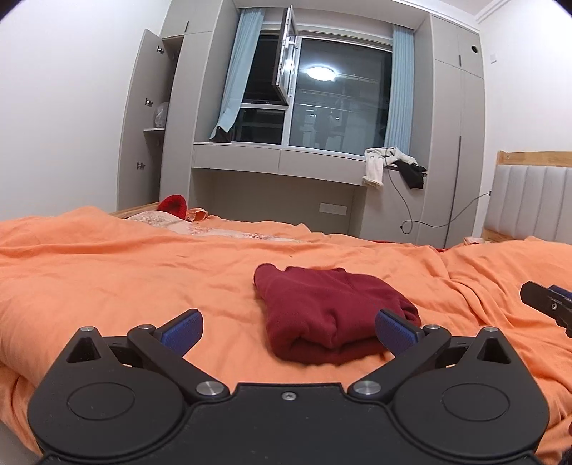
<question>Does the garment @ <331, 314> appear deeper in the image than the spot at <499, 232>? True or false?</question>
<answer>false</answer>
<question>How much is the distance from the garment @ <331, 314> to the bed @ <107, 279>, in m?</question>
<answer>approx 0.38 meters</answer>
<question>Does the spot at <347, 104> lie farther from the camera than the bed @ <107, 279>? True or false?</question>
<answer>true</answer>
